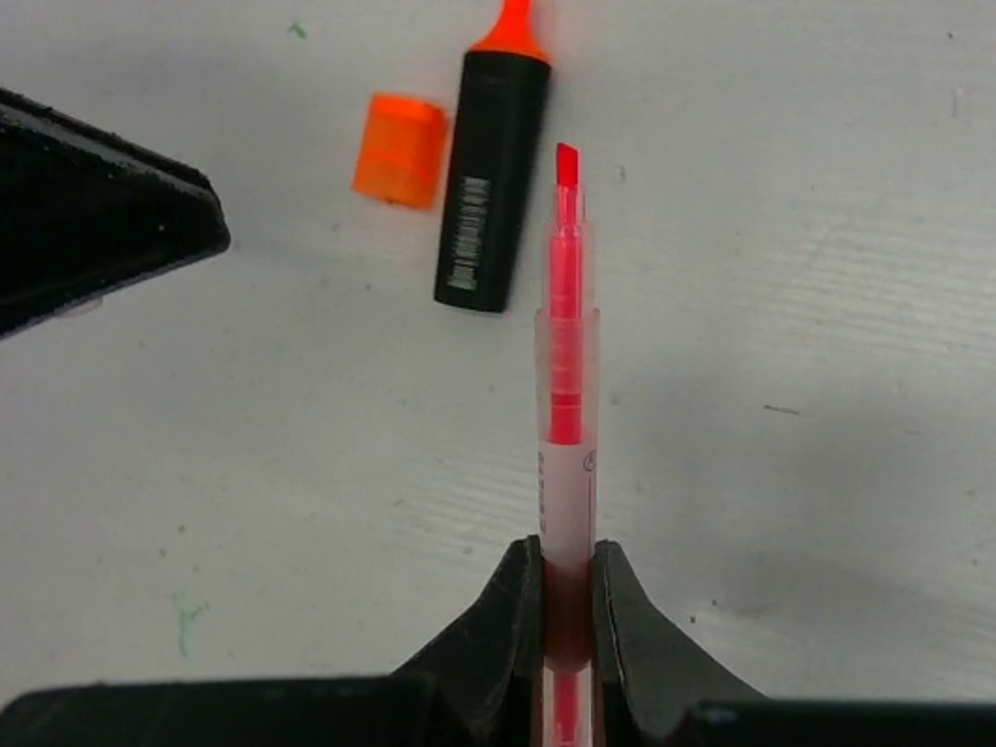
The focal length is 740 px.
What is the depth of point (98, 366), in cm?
29.6
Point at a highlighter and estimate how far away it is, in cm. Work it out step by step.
Pixel: (507, 70)
Edges: (454, 137), (536, 149)
Size in the image = √((536 - 454)² + (149 - 137)²) = 83 px
Actual size ≈ 2.4 cm
Depth = focal length × actual size / size in the image = 740 × 2.4 / 83 = 21.4 cm
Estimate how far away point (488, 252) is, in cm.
21.8
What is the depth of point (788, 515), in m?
0.205
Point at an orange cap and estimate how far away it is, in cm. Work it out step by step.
Pixel: (398, 164)
Edges: (390, 200), (414, 98)
Size in the image = √((414 - 390)² + (200 - 98)²) = 105 px
Actual size ≈ 3.1 cm
Depth = focal length × actual size / size in the image = 740 × 3.1 / 105 = 21.8 cm
